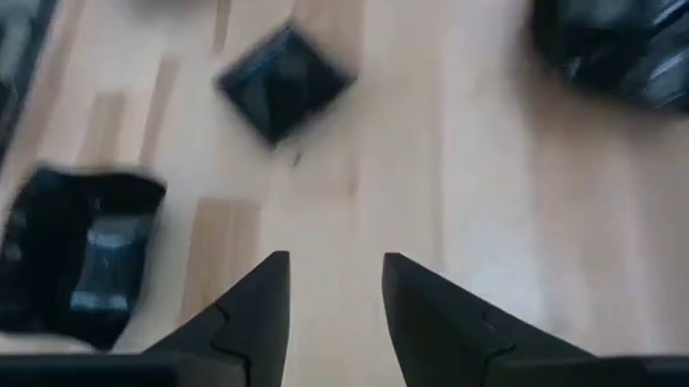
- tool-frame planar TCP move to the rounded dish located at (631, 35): 15.6 cm right, 6.0 cm up
